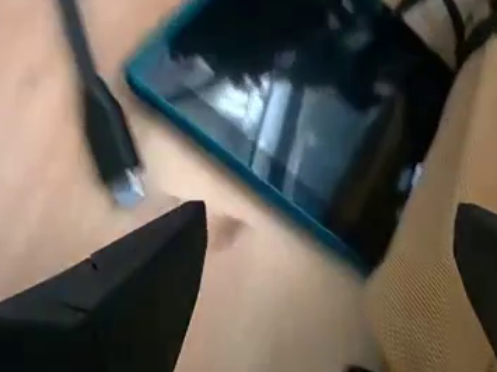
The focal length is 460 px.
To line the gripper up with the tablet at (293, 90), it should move 0.4 inches left and 0.5 inches up.
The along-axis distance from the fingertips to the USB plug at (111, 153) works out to 1.1 inches.
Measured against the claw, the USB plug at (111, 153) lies left.
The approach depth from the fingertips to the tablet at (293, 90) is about 3.0 inches.
